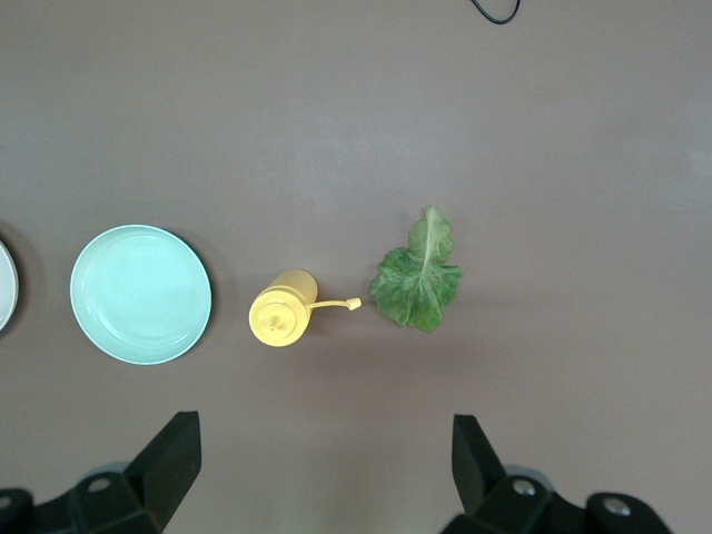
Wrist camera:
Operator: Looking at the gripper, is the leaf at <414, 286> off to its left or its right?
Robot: right
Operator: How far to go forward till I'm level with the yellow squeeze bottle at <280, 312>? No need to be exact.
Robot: about 28 cm
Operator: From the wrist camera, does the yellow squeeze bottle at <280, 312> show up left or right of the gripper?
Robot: left
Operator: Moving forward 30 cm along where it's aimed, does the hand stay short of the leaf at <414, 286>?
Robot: yes
